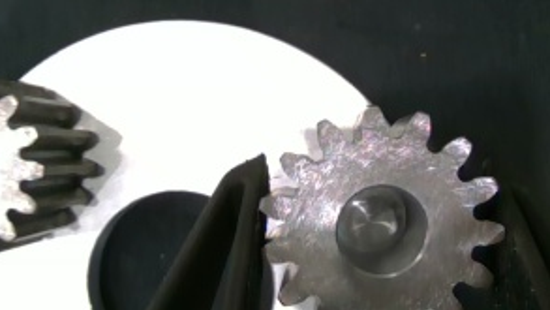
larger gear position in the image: (381, 232)
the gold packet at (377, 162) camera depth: not found
